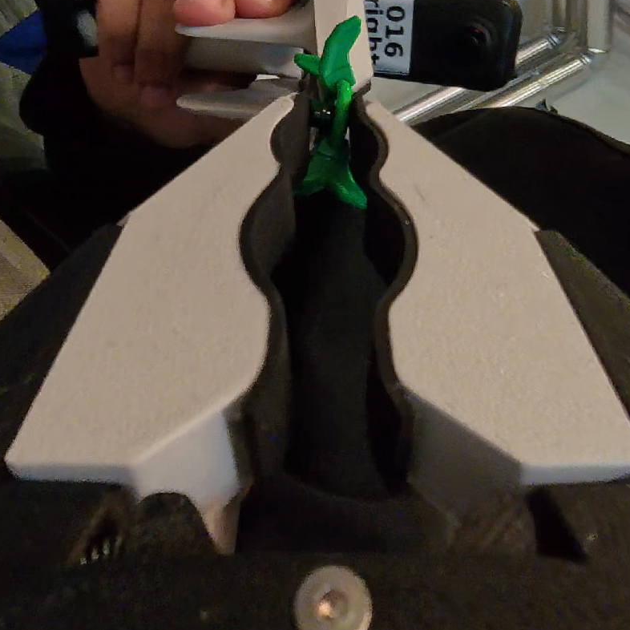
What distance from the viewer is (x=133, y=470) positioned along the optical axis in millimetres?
70

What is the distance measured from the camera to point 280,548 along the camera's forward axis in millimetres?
215

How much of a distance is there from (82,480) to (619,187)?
31.7cm

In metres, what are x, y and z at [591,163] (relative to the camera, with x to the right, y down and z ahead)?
(0.150, -0.083, 0.332)

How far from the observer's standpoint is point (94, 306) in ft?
0.279

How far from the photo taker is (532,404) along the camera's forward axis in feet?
0.240

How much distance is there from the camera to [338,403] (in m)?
0.255

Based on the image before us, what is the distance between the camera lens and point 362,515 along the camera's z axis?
223 millimetres

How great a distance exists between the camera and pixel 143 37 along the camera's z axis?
228 millimetres

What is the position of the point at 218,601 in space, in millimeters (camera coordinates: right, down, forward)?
(-7, 21, 57)

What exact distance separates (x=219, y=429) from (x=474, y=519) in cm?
2.7

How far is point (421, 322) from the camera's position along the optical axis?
3.22 inches

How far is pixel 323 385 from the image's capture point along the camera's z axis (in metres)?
0.259

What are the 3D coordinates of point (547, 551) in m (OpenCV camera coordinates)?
(0.022, 0.021, 0.067)
